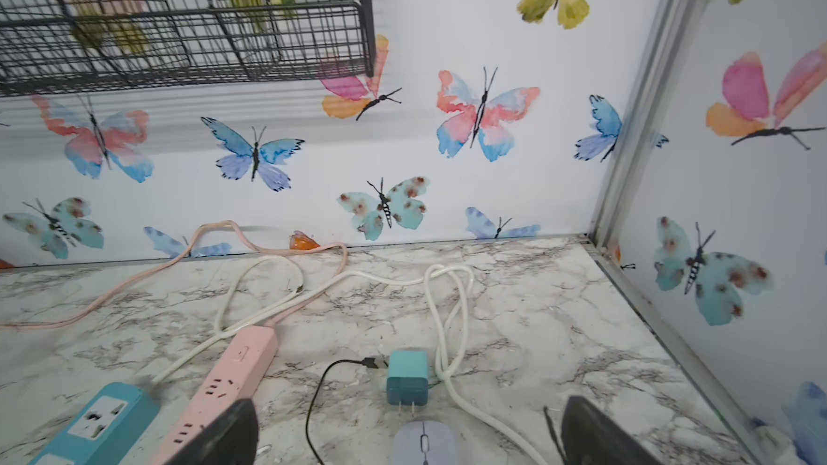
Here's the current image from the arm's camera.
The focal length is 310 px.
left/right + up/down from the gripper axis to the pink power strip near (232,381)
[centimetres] 17.2 left / 17.3 down
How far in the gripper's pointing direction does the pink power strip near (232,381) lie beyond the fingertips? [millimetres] 158
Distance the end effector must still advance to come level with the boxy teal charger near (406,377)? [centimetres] 16.0
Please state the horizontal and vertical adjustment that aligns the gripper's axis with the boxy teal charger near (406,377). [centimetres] 0.4 right / 16.7 down
